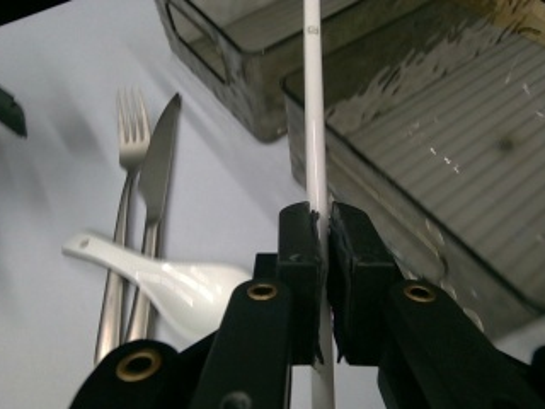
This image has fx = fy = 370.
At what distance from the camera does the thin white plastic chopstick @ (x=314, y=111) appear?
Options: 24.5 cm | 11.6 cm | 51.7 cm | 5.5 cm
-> 11.6 cm
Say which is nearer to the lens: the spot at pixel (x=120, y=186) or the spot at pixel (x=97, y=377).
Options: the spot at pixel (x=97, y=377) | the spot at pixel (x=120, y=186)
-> the spot at pixel (x=97, y=377)
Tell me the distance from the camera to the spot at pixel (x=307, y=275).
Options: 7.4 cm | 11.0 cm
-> 7.4 cm
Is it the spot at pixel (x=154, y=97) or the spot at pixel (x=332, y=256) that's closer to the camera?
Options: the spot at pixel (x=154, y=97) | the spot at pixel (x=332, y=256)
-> the spot at pixel (x=332, y=256)
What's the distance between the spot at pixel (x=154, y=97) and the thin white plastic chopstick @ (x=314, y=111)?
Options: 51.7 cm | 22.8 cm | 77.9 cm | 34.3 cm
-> 22.8 cm
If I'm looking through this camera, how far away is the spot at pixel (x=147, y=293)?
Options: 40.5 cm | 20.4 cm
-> 20.4 cm
